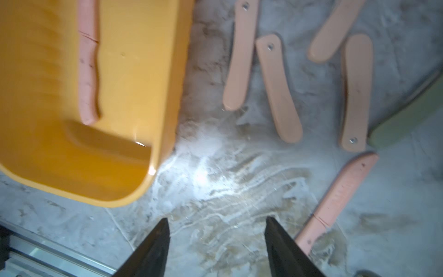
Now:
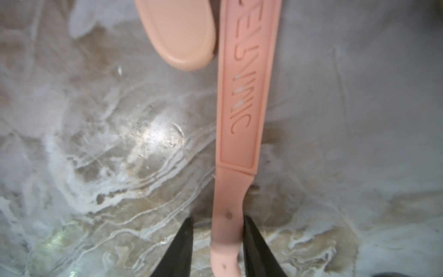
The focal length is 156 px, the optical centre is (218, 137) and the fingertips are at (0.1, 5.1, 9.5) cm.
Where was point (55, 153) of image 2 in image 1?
[202, 165]
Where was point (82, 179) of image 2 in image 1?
[208, 179]
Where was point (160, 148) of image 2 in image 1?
[254, 171]
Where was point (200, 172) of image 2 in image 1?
[269, 186]
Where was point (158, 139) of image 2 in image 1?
[254, 167]
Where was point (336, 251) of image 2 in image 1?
[334, 247]
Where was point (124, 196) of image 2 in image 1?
[225, 192]
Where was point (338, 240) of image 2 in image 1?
[335, 239]
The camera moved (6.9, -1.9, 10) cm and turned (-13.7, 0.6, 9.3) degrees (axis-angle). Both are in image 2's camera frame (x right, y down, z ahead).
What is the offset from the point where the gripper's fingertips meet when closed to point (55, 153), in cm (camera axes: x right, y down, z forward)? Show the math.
Match in image 1: (202, 165)
Lens distortion: small
Corrected for the turn = (202, 165) rotated by (13.7, -0.6, -9.3) degrees = (202, 130)
Shift in x = 202 - 55 = 147 px
Pixels from centre = 202 - 218 = -16 px
Depth = (focal length · move right - pixels from centre · move ahead) / shift = (156 · 6.9 - (-16) · 10) / 147 = (1076.4 - (-160)) / 147 = 1236.4 / 147 = 8.4 cm
Right of the camera = (x - centre x) · depth / focal length = (55 - 218) · 8.4 / 156 = -8.8 cm
Down from the camera = (y - centre y) · depth / focal length = (153 - 137) · 8.4 / 156 = 0.9 cm
Offset = (right, down, depth) - fingertips = (-8.8, 0.9, 8.4) - (0.1, 5.1, 9.5) = (-8.9, -4.2, -1.1) cm
Would the fingertips close on that exact spot? no
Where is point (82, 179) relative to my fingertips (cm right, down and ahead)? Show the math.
Match in image 1: (208, 179)
Lens distortion: small
Corrected for the turn = (208, 179) rotated by (13.7, -0.6, -9.3) degrees = (210, 142)
Shift in x = 210 - 82 = 128 px
Pixels from centre = 210 - 218 = -8 px
Depth = (focal length · move right - pixels from centre · move ahead) / shift = (156 · 6.9 - (-8) · 10) / 128 = (1076.4 - (-80)) / 128 = 1156.4 / 128 = 9.0 cm
Right of the camera ≈ -7.9 cm
Down from the camera ≈ 2.3 cm
Offset = (right, down, depth) - fingertips = (-7.9, 2.3, 9.0) - (0.1, 5.1, 9.5) = (-8.0, -2.8, -0.5) cm
Would the fingertips close on that exact spot? no
